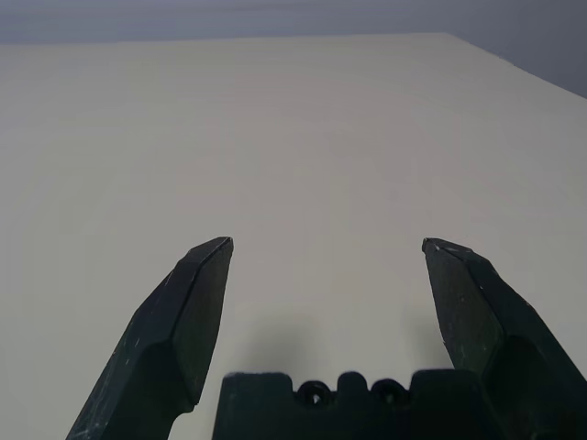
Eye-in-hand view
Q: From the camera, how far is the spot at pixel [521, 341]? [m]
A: 0.076
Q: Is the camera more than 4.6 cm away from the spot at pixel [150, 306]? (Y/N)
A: Y
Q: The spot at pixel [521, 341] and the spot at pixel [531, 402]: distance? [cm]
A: 1.2
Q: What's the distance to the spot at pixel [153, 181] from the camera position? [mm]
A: 304
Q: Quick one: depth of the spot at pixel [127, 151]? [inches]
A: 13.8
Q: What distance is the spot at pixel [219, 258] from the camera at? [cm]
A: 11.2
